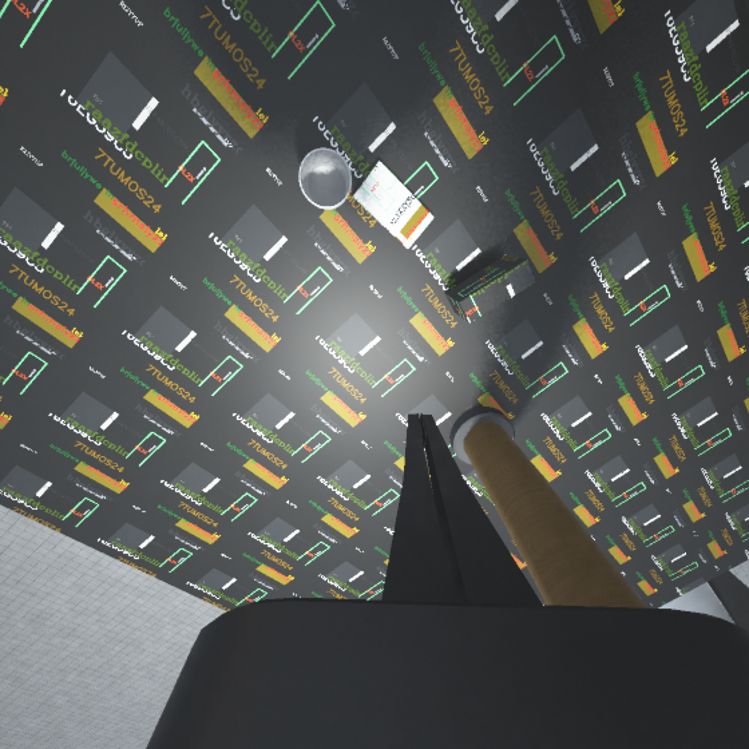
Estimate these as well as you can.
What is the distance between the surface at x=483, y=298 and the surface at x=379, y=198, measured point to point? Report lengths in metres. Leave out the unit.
0.149
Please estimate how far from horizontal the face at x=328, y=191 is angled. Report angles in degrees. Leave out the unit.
0
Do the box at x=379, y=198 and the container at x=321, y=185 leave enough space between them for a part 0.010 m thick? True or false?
false
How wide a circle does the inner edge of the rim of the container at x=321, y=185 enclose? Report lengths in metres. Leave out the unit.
0.041
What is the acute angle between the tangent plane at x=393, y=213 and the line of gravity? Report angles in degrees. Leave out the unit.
90
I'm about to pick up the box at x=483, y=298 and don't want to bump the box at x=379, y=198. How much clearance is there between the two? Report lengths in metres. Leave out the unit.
0.069
